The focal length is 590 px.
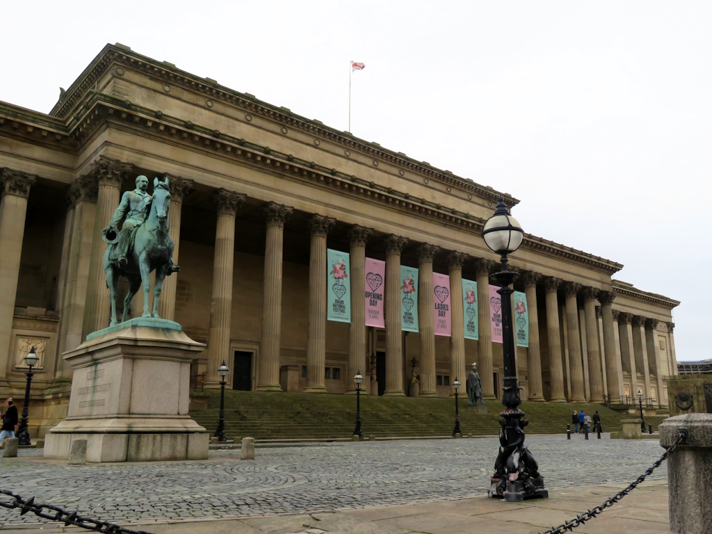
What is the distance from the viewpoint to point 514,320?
4759 centimetres

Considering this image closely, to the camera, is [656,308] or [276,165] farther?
[656,308]

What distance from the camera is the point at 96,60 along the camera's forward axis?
111ft

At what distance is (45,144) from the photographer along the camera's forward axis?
3288 cm

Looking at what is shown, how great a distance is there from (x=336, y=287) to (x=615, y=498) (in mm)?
31859

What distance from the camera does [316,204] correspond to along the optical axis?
3878cm

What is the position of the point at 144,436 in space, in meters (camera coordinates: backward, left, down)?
(-13.95, 4.97, 3.98)

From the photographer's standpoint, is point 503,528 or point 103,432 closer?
point 503,528

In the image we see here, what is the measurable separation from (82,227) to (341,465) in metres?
23.3

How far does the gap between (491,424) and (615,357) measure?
94.7 feet

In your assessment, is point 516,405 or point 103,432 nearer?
point 516,405

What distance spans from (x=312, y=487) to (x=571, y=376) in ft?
164

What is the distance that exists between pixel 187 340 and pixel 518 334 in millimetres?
37278

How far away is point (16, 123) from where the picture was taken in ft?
102

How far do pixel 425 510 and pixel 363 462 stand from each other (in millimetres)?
8420

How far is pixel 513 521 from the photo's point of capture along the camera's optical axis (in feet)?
22.2

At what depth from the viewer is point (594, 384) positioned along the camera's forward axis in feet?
188

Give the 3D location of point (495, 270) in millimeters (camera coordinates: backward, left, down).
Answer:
(-51938, -12210, 274)

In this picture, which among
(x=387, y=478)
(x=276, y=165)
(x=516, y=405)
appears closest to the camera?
(x=516, y=405)

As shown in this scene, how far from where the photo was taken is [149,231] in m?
15.4

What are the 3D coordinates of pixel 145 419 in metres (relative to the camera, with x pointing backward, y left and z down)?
(-14.32, 5.08, 3.69)

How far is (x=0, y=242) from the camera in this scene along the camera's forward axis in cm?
3077

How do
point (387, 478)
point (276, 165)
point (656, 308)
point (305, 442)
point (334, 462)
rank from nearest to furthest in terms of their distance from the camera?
point (387, 478), point (334, 462), point (305, 442), point (276, 165), point (656, 308)
